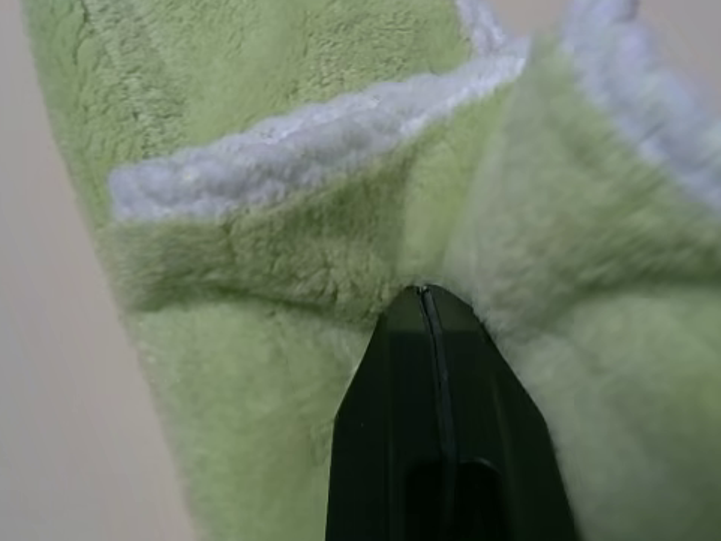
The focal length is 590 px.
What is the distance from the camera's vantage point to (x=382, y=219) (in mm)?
137

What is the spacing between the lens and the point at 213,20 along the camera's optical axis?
164 mm

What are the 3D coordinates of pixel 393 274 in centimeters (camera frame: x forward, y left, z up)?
(13.4, -0.8, -0.1)

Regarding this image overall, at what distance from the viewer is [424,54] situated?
0.503 ft

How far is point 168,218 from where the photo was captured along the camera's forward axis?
0.424 feet

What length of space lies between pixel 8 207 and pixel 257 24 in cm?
8.1

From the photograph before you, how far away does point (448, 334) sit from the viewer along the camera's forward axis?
0.103 metres

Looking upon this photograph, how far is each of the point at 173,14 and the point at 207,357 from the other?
0.101 meters

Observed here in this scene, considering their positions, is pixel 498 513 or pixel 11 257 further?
pixel 11 257

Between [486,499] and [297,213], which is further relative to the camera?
[297,213]

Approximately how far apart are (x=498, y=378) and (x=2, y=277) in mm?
122

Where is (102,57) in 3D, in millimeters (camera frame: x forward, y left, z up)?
(157, 68, 56)

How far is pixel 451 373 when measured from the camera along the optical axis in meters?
0.096

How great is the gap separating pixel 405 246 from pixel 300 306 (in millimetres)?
27

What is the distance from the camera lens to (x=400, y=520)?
0.247 ft

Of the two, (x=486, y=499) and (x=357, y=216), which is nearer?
(x=486, y=499)

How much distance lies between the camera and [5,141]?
16.1 centimetres

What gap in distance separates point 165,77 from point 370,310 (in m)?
0.085

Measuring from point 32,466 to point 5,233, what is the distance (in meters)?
0.060

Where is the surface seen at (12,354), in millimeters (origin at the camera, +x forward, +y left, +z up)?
(137, 80, -19)

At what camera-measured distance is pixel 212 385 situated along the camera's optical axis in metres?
0.120
